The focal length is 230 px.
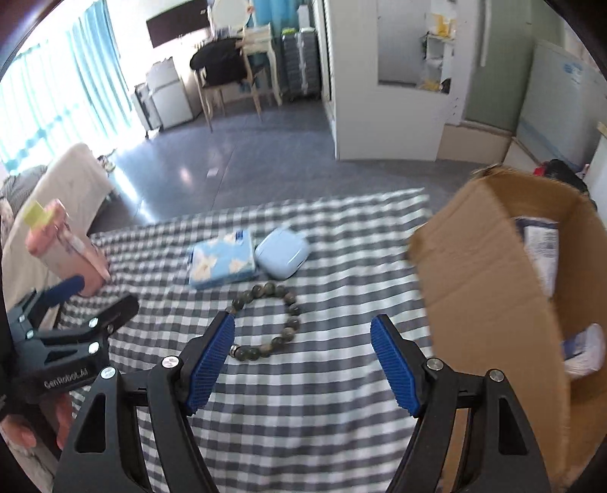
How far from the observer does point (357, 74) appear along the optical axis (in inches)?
30.67

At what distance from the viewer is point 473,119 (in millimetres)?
914

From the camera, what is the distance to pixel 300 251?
0.727 feet

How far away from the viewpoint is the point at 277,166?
3.961 ft

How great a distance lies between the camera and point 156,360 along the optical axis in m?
0.185

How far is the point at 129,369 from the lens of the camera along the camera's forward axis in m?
0.179

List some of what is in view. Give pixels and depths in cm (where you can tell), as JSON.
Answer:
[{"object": "blue flowered tissue pack", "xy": [222, 260], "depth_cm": 22.4}, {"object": "beige sofa", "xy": [49, 201]}, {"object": "bead bracelet", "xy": [271, 319]}, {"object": "pink bottle", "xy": [65, 247]}, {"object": "cardboard box", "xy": [489, 273], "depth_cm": 12.9}, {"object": "pale blue case", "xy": [283, 253], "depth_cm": 22.3}]

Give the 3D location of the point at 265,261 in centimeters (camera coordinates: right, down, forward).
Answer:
(-3.7, 0.6, 22.3)

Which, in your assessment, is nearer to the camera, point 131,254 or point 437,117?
point 131,254

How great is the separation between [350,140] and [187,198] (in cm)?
92.3

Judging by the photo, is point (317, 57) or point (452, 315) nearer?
point (452, 315)

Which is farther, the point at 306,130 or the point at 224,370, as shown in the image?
the point at 306,130

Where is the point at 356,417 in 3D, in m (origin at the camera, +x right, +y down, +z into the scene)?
(0.041, 0.126, 0.146)

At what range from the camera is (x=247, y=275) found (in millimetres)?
224

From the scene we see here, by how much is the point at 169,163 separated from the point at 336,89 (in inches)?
51.37

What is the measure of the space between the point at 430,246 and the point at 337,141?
105.9cm

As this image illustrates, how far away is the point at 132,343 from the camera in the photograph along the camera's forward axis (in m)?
0.197

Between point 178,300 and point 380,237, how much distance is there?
226 mm
